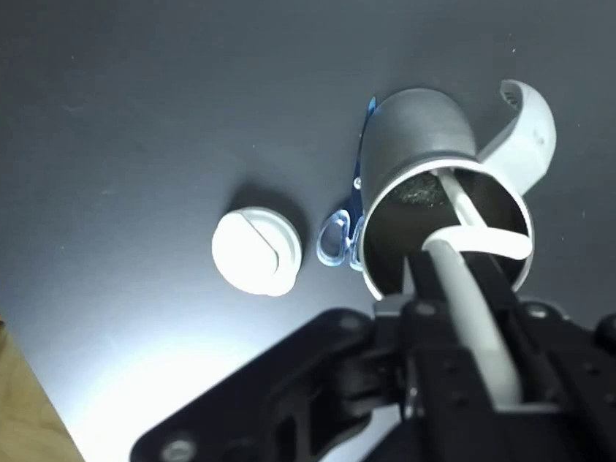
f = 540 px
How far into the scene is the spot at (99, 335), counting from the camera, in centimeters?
Estimated at 61.2 cm.

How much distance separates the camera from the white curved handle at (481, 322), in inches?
It's roughly 5.0 in from the lens.

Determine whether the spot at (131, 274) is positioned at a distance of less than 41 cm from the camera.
No

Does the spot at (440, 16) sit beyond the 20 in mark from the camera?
No

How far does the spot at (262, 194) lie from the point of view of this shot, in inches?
The depth is 20.2 in.

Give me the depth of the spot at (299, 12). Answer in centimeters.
Close to 44.5 cm.

